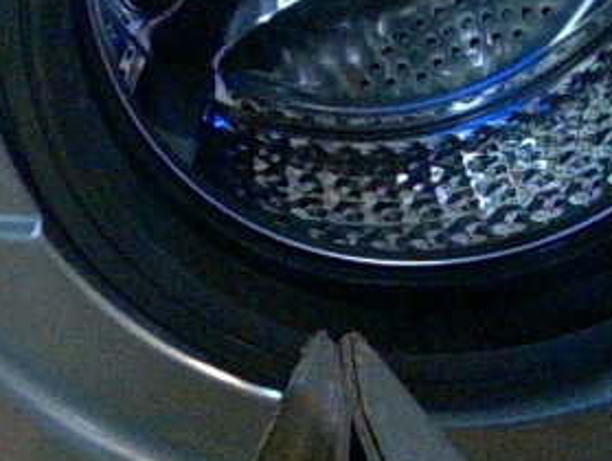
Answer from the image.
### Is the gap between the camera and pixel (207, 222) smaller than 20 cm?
no

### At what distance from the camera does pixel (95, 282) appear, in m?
~0.381 m

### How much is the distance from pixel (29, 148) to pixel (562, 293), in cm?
~26.7 cm

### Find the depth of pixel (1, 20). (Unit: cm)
~30.8 cm

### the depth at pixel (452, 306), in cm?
~46.0 cm

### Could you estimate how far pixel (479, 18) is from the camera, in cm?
~78.4 cm

